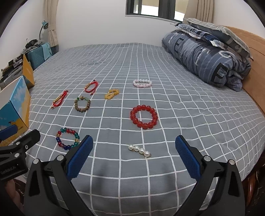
Measured from the camera, the pearl clip at pixel (139,151) is 18.6 cm away.
Measured from the camera, the surface at (125,176) is 14.6 cm away.
Measured from the camera, the surface at (175,91) is 36.6 cm away.
Measured from the camera, the surface at (202,58) is 45.5 cm away.
